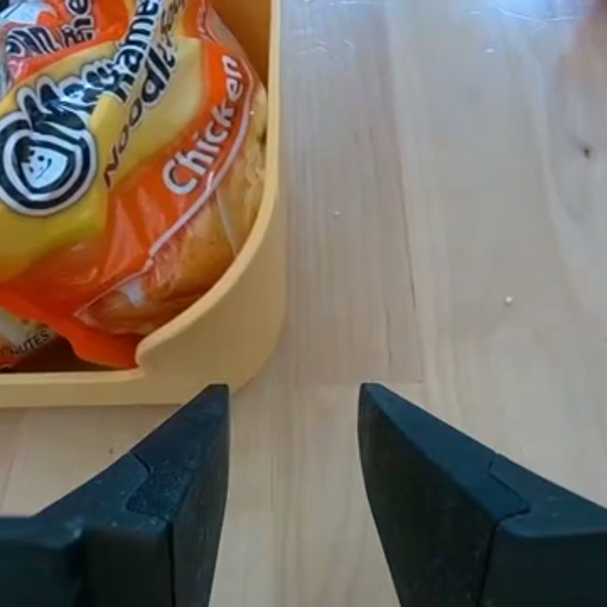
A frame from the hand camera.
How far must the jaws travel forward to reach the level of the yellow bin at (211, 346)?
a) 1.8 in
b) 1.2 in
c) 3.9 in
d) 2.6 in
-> b)
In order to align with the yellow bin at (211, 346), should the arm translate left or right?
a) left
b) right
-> a)
